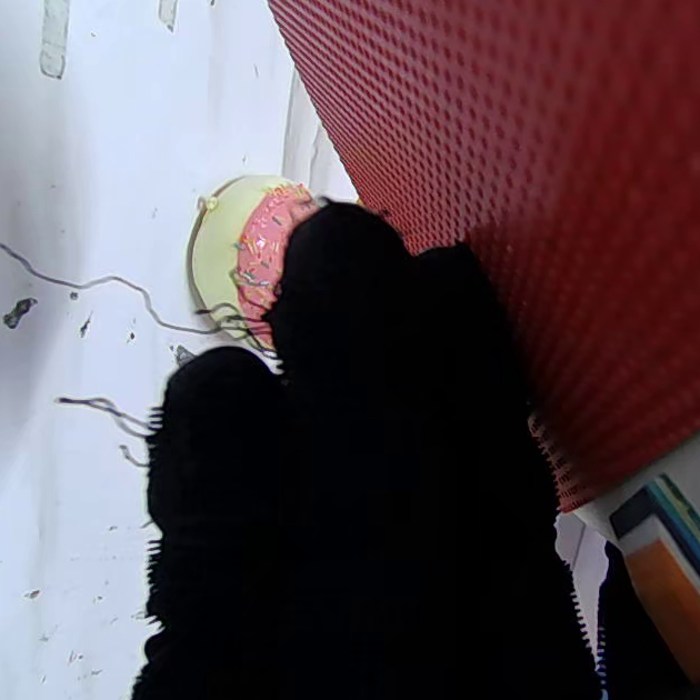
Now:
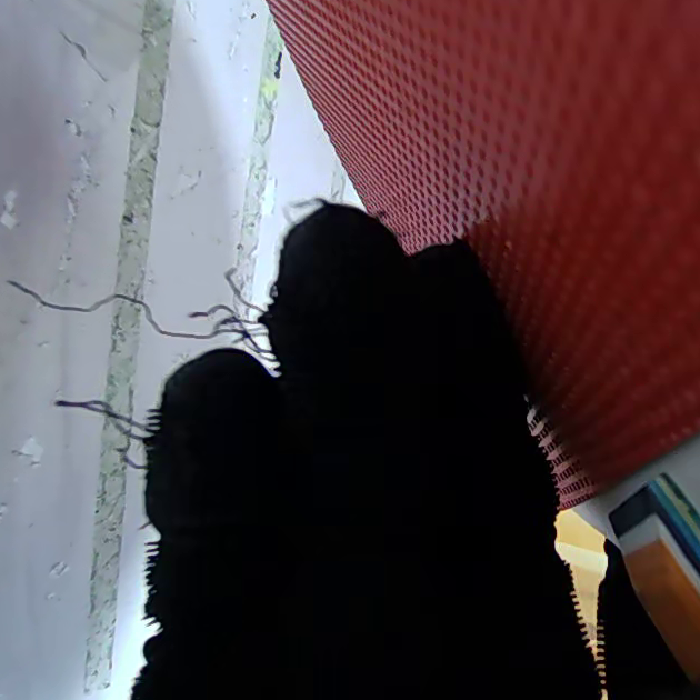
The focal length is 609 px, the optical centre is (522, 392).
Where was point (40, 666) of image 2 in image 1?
out of view
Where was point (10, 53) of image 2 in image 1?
out of view
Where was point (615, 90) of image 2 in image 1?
on the gripper
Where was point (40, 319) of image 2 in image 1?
out of view
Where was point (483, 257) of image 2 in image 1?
on the gripper
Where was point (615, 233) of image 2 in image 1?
on the gripper
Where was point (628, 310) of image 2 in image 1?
on the gripper
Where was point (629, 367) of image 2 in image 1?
on the gripper
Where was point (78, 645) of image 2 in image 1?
out of view
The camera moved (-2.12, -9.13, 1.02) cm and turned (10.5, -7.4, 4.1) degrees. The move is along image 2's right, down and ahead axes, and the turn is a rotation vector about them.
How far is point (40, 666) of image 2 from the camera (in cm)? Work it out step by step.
Match in image 1: out of view, so can't triangulate
Depth ≈ 15.5 cm
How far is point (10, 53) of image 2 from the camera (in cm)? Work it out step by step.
Match in image 1: out of view, so can't triangulate
Depth ≈ 12.7 cm
